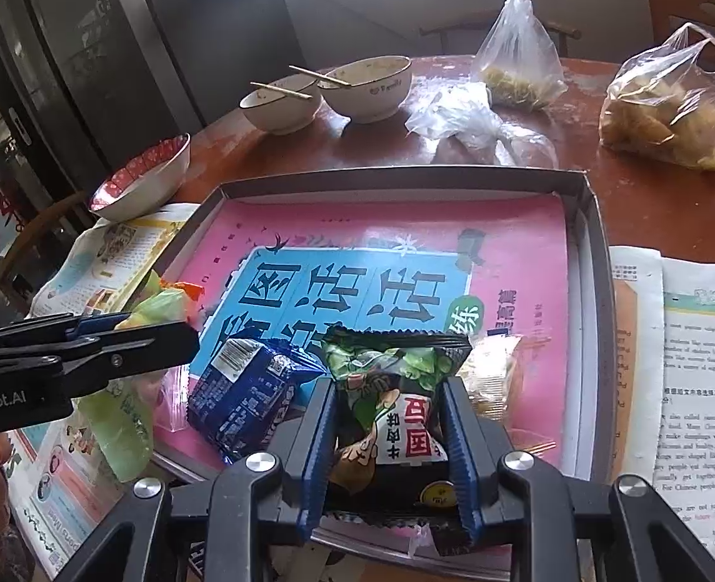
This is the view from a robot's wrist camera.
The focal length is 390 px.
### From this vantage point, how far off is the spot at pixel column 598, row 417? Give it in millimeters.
about 128 millimeters

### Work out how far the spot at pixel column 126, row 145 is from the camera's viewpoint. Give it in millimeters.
about 940 millimeters

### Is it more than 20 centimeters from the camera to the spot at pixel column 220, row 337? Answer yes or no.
yes

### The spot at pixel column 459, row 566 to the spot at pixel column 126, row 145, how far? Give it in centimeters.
about 122.9 centimeters

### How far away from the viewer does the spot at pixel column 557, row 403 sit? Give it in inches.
about 5.9 inches

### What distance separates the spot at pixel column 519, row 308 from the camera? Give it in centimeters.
about 18.9 centimeters

